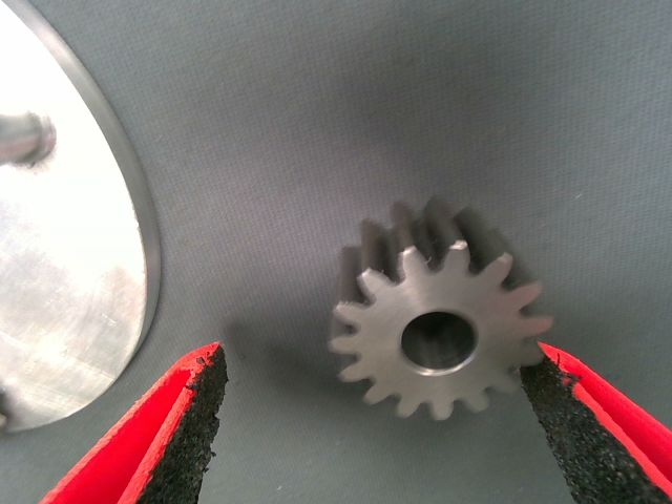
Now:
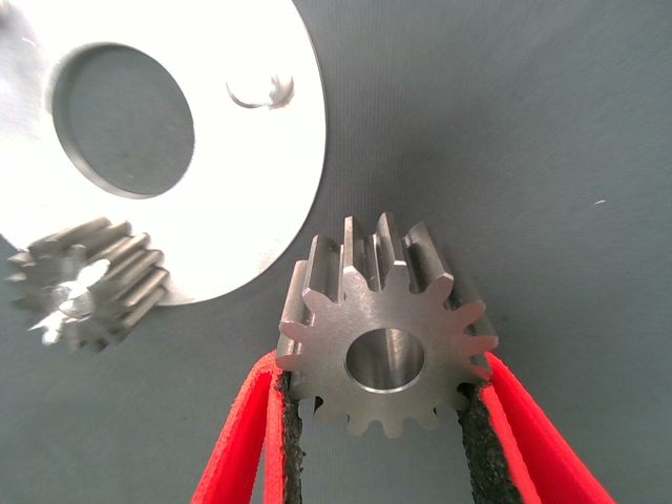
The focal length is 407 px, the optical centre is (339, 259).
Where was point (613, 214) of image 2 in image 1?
[612, 207]
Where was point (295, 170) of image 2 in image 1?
[106, 240]
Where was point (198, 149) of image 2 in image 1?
out of view
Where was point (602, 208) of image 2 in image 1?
[592, 202]
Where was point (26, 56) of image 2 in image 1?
out of view
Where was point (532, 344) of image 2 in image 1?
[524, 399]
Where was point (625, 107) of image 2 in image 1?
[603, 32]
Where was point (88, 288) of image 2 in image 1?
out of view
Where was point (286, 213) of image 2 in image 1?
[119, 299]
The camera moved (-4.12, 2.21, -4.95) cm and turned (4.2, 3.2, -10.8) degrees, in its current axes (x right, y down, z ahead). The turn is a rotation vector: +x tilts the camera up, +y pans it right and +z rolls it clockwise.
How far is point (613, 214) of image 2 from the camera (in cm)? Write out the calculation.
Match in image 1: (612, 207)
Lens distortion: small
Corrected for the turn = (612, 207) rotated by (-4.2, -3.2, 10.8) degrees = (582, 286)
Shift in y = 286 - 214 = 72 px
Pixels from centre = 286 - 259 = 27 px
Depth = (focal length * move down - pixels from centre * move ahead) / shift = (407 * 2.21 - 27 * (-4.95)) / 72 = (899.47 - (-133.65)) / 72 = 1033.12 / 72 = 14.3 cm
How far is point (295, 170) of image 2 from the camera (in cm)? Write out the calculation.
Match in image 1: (106, 240)
Lens distortion: small
Corrected for the turn = (106, 240) rotated by (-4.2, -3.2, 10.8) degrees = (81, 223)
Shift in x = 81 - 295 = -214 px
Pixels from centre = 81 - 339 = -258 px
Depth = (focal length * move right - pixels from centre * move ahead) / shift = (407 * (-4.12) - (-258) * (-4.95)) / (-214) = (-1676.84 - 1277.1) / (-214) = -2953.94 / (-214) = 13.8 cm
